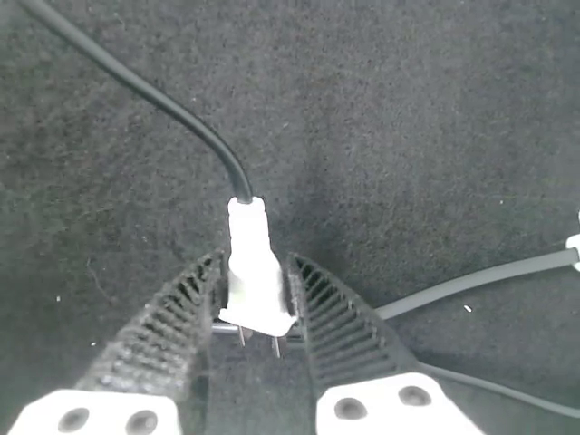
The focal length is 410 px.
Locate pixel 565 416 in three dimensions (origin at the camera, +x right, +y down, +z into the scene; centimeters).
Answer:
(9.4, 6.9, 13.7)

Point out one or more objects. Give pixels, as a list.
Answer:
- black cord [155,91]
- white two-prong plug [252,276]

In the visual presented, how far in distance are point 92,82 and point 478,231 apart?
0.142 metres

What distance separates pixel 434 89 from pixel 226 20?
2.93 inches

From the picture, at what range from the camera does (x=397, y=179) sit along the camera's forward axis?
139mm

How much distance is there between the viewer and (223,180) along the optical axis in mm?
143

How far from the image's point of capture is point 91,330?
0.486 ft

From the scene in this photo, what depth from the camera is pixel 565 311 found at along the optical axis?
0.446ft

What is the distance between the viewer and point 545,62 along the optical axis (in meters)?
0.134

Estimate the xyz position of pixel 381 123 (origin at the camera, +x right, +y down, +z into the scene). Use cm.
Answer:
(3.2, -2.9, 13.9)

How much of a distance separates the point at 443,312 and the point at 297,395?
0.057m

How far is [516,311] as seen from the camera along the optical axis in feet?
0.450

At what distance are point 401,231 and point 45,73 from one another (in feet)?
0.449

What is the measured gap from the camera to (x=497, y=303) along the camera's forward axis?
13.7 centimetres

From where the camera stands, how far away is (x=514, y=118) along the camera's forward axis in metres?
0.136
